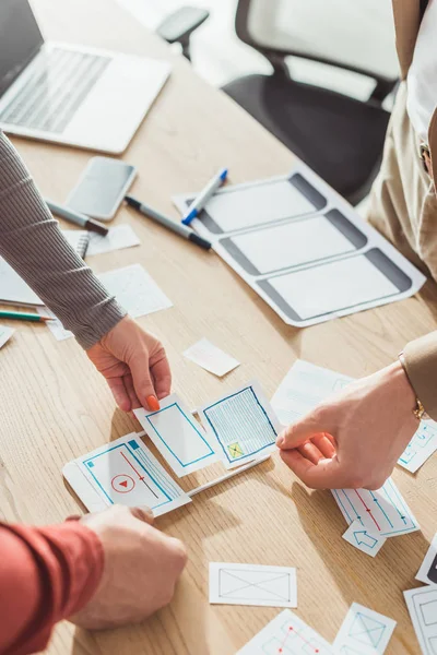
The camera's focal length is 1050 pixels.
- Is the blue pen at x=204, y=197 less than 2 m from the camera? Return a boolean.
- True
- Is the point at x=152, y=492 less than 0.6 m from the camera? Return a boolean.
- False
- Is the point at x=24, y=505 less than 2 m from the camera? Return a boolean.
- True
